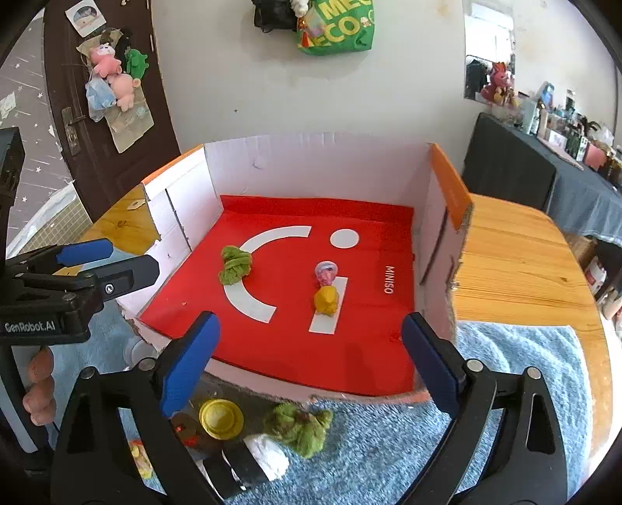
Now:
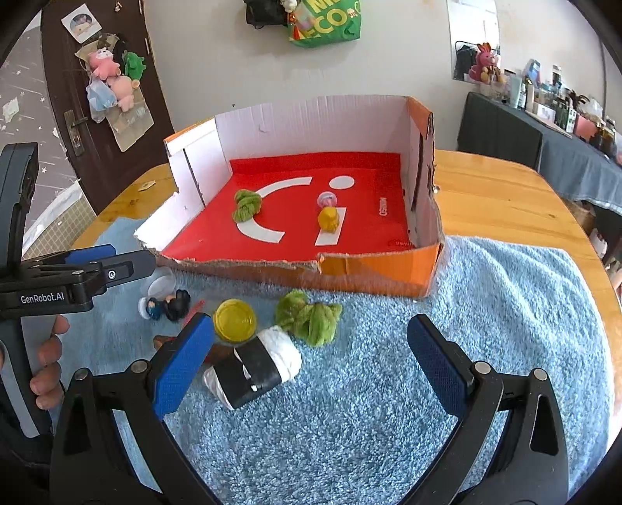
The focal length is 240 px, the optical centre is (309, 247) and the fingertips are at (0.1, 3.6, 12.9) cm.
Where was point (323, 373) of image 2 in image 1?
[309, 475]
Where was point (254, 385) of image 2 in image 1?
[243, 485]
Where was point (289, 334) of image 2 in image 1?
[276, 442]
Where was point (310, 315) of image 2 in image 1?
[298, 436]
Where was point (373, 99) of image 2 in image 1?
[390, 143]
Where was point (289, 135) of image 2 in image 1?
[288, 174]
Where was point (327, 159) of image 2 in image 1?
[330, 206]
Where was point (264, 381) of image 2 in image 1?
[252, 482]
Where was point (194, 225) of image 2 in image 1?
[177, 278]
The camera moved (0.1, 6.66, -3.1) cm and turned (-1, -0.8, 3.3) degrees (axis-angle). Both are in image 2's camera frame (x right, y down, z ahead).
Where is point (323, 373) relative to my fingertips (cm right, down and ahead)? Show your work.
In image 1: (309, 475)
Lens distortion: too large to triangulate
Depth by eye ≈ 13.7 cm
Right of the camera ≈ 0.9 cm
Down from the camera ≈ 8.0 cm
Offset = (right, down, depth) - fingertips = (0.9, 8.0, 13.7) - (0.1, 3.6, 12.9) = (0.8, 4.4, 0.8) cm
Between the fingers? no
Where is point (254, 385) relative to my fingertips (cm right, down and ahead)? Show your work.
In image 1: (243, 485)
Lens distortion: too large to triangulate
Depth by eye ≈ 12.0 cm
Right of the camera ≈ -3.2 cm
Down from the camera ≈ 8.0 cm
Offset = (right, down, depth) - fingertips = (-3.2, 8.0, 12.0) - (0.1, 3.6, 12.9) = (-3.3, 4.4, -0.9) cm
Between the fingers? no
